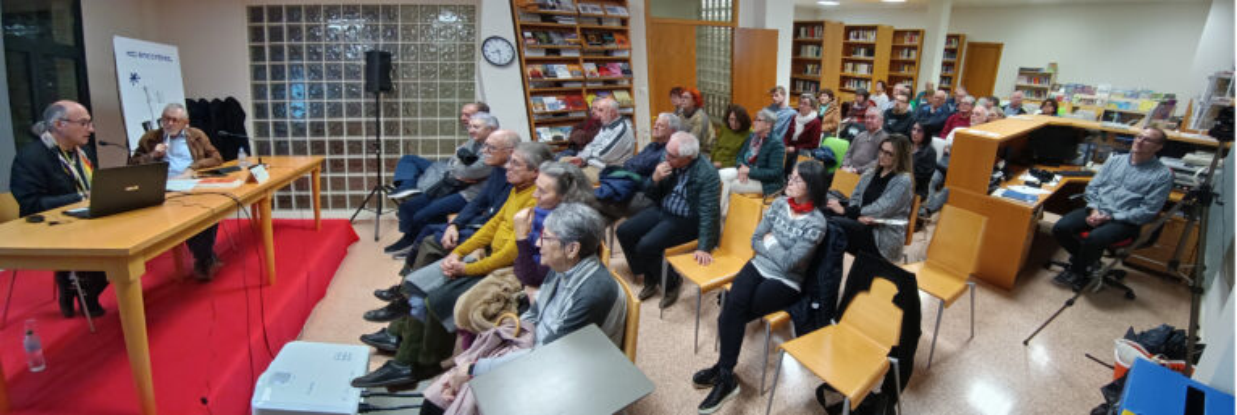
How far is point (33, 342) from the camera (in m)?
2.299
